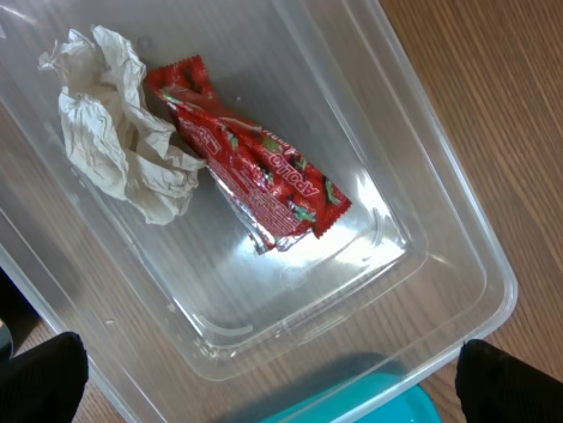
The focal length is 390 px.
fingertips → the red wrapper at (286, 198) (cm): 13.7
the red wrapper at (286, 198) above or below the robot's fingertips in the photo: above
